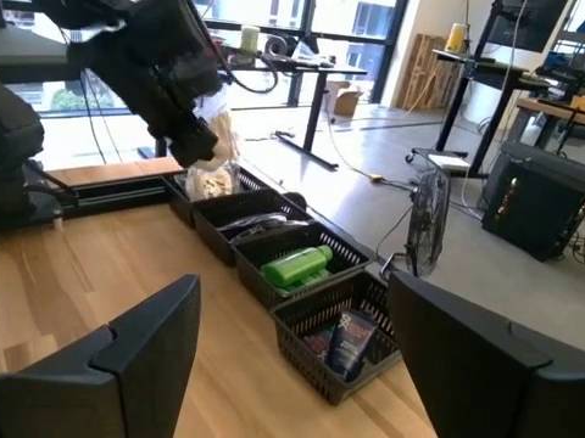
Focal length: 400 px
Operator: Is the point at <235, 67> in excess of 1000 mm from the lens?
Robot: Yes.
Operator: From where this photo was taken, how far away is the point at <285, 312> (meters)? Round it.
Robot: Approx. 0.42 m.
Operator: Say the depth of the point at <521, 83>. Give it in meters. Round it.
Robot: Approx. 2.97 m.
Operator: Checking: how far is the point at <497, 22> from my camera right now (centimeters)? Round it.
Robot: Approx. 300 cm.
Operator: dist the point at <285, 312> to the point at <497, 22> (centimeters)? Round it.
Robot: Approx. 336 cm.
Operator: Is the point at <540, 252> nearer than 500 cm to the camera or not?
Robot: Yes.
